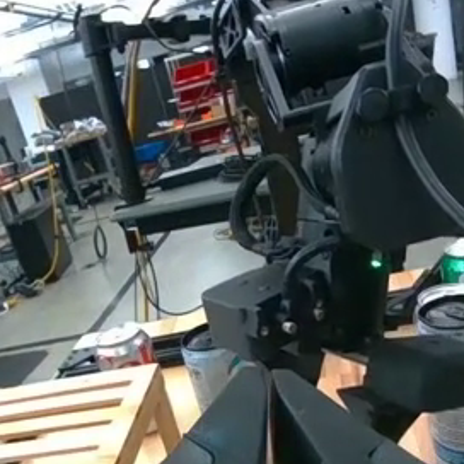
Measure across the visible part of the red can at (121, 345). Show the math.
True size ≈ 6.0 cm
Edges: (96, 350), (150, 341)
Size in the image = √((150 - 96)² + (350 - 341)²) = 55 px
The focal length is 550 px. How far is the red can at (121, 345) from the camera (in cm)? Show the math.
Distance = focal length × true size / size in the image = 550 × 6.0 / 55 = 60.0 cm
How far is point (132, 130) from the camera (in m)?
1.215
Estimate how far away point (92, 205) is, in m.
5.556
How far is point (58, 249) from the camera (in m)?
4.651
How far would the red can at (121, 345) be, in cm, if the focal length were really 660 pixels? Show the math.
Distance = focal length × true size / size in the image = 660 × 6.0 / 55 = 72.0 cm
